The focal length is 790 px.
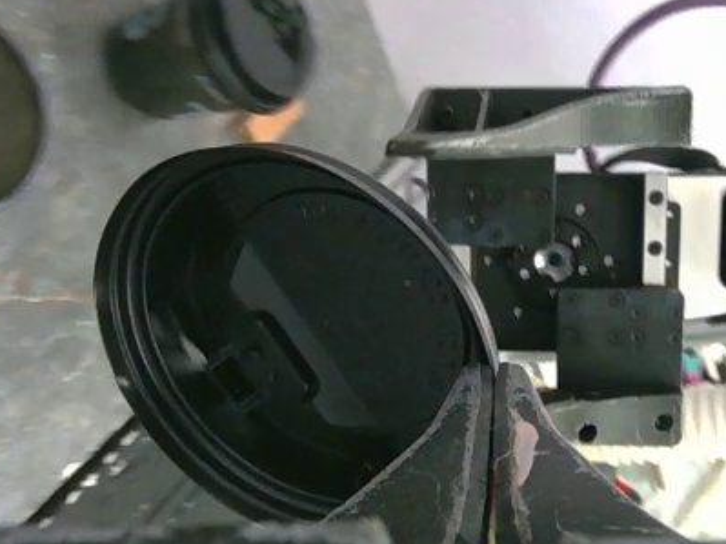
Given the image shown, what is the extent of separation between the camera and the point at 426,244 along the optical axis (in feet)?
0.485

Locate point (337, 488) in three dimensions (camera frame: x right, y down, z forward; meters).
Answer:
(-0.005, 0.048, 0.176)

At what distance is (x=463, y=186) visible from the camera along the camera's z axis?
30.5 centimetres

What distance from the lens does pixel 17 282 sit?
1.431ft

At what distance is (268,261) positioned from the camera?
0.173 metres

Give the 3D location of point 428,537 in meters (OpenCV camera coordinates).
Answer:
(0.006, 0.024, 0.070)

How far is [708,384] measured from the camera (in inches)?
33.06

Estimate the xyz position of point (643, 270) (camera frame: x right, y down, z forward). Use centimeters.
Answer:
(11.2, -0.1, 30.0)

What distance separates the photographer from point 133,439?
483 mm

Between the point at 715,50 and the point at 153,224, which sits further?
the point at 715,50

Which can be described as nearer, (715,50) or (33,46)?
(33,46)

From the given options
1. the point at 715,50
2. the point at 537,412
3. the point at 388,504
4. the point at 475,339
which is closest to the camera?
the point at 388,504

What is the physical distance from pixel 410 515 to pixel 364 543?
0.138 ft

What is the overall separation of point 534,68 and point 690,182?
521 mm

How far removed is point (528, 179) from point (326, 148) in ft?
1.343

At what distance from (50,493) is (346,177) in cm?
35.0

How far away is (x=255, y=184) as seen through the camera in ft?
0.542

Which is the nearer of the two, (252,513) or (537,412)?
(537,412)

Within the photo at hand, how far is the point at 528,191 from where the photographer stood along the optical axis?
30.1 cm

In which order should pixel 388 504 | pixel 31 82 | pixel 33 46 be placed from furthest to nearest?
pixel 33 46
pixel 31 82
pixel 388 504

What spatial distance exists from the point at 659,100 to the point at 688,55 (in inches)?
20.23

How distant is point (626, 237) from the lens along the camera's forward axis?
0.308 metres

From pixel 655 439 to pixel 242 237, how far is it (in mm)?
191
